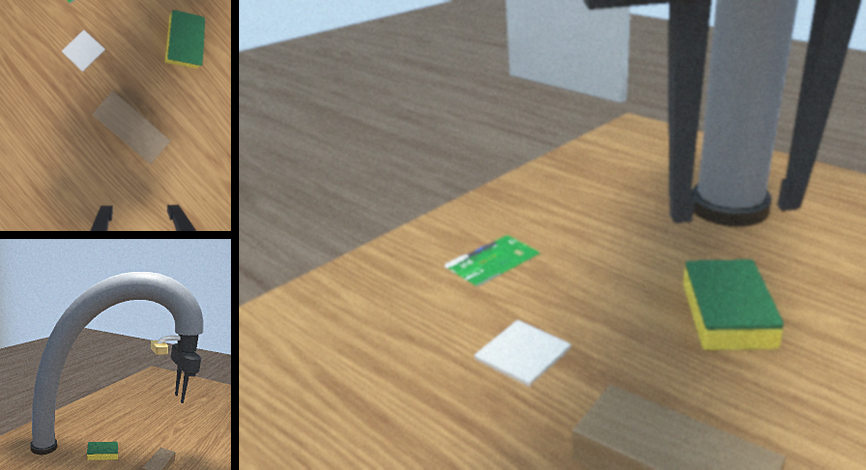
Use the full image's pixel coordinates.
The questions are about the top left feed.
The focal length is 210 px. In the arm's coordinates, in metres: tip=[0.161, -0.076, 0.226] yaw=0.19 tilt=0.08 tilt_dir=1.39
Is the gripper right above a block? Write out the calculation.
Block: at (131, 127)
Spot straight below the gripper: (128, 155)
Error right in the image ≈ 0.003 m
Error up in the image ≈ 0.050 m
Image right, in the arm's axes = (cos(yaw), sin(yaw)) = (cos(0.19), sin(0.19)) = (0.982, 0.189)
Image up, in the arm's axes = (-sin(yaw), cos(yaw)) = (-0.189, 0.982)
Move = error right × image right + error up × image up = 0.003 × (0.982, 0.189) + 0.050 × (-0.189, 0.982) = (-0.007, 0.050) m
Goal = tip + move = (0.161, -0.076) + (-0.007, 0.050) = (0.154, -0.026) m
Distance to move = √((-0.007)² + 0.050²) = 0.050 m
Lined up (within 0.02 m)? 0.050 ≥ 0.02, so no
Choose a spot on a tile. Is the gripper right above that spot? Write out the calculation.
Tile: at (83, 50)
Spot straight below the gripper: (128, 155)
Error right in the image ≈ -0.083 m
Error up in the image ≈ 0.190 m
Image right, in the arm's axes = (cos(yaw), sin(yaw)) = (cos(0.19), sin(0.19)) = (0.982, 0.189)
Image up, in the arm's axes = (-sin(yaw), cos(yaw)) = (-0.189, 0.982)
Move = error right × image right + error up × image up = -0.083 × (0.982, 0.189) + 0.190 × (-0.189, 0.982) = (-0.117, 0.171) m
Goal = tip + move = (0.161, -0.076) + (-0.117, 0.171) = (0.044, 0.095) m
Distance to move = √((-0.117)² + 0.171²) = 0.207 m
Lined up (within 0.02 m)? 0.207 ≥ 0.02, so no
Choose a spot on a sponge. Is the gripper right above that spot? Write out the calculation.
Sponge: at (185, 39)
Spot straight below the gripper: (128, 155)
Error right in the image ≈ 0.100 m
Error up in the image ≈ 0.206 m
Image right, in the arm's axes = (cos(yaw), sin(yaw)) = (cos(0.19), sin(0.19)) = (0.982, 0.189)
Image up, in the arm's axes = (-sin(yaw), cos(yaw)) = (-0.189, 0.982)
Move = error right × image right + error up × image up = 0.100 × (0.982, 0.189) + 0.206 × (-0.189, 0.982) = (0.059, 0.221) m
Goal = tip + move = (0.161, -0.076) + (0.059, 0.221) = (0.220, 0.145) m
Distance to move = √(0.059² + 0.221²) = 0.229 m
Lined up (within 0.02 m)? 0.229 ≥ 0.02, so no
